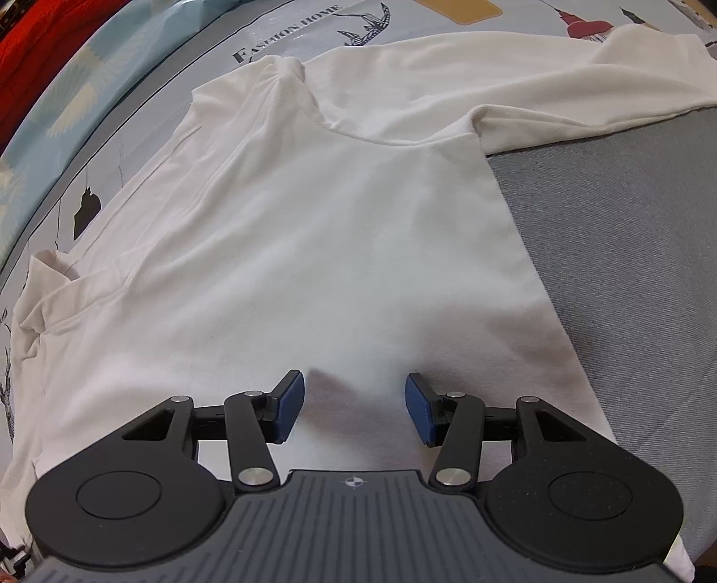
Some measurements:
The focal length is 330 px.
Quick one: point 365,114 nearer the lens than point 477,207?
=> No.
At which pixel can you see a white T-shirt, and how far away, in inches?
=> 340,233, 7.6 in
